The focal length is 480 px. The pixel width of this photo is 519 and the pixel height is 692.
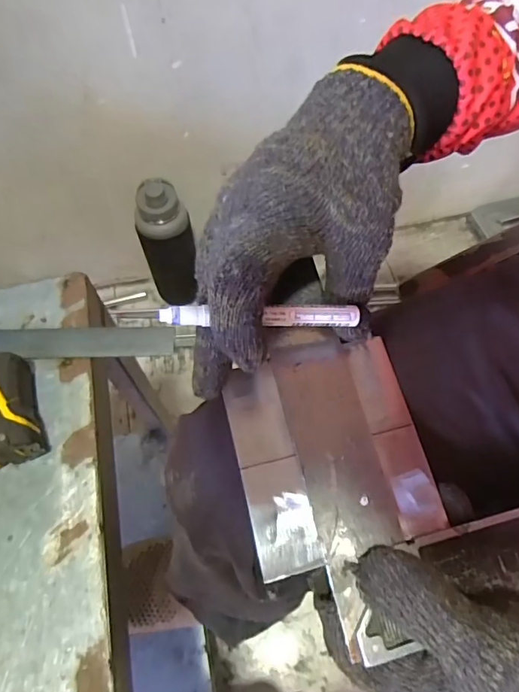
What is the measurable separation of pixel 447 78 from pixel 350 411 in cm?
19.0

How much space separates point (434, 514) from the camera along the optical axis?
0.247 metres

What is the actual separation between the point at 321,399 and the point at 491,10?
247 mm

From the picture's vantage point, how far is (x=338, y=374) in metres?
0.271

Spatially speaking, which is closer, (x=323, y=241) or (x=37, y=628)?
(x=323, y=241)

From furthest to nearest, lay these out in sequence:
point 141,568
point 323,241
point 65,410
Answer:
1. point 141,568
2. point 65,410
3. point 323,241

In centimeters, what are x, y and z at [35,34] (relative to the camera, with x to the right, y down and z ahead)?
(-27.3, -38.1, 59.9)

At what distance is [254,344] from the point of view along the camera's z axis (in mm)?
226

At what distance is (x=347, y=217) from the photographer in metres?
0.238

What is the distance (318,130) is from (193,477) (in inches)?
7.73

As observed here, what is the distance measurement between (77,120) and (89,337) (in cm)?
49.5

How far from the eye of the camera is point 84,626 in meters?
0.288

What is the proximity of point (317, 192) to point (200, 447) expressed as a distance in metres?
0.151

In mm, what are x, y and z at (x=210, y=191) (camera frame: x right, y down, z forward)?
(-91, -290, 902)

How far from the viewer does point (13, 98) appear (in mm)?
658

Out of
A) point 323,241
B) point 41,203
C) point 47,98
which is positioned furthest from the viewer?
point 41,203

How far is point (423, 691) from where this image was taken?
0.684 feet

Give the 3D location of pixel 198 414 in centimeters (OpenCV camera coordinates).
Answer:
(-3.5, 4.0, 28.0)

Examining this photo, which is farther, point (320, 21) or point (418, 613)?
point (320, 21)

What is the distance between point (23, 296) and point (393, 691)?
36.6 cm

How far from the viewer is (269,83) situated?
0.747m

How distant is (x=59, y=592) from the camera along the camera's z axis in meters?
0.296

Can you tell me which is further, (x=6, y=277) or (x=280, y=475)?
(x=6, y=277)
